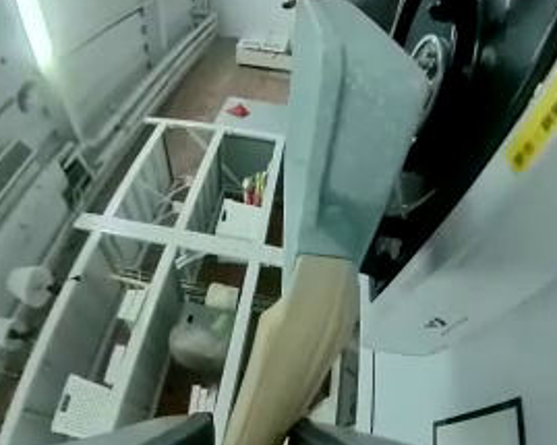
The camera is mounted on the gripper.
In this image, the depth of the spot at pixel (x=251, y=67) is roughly 422.8 cm.
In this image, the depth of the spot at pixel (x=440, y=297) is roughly 15.1 cm.
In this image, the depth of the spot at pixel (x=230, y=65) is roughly 424.1 cm.
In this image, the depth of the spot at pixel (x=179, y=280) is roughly 172.0 cm.
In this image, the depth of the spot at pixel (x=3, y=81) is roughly 160.6 cm.
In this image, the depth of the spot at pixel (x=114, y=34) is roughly 278.8 cm.
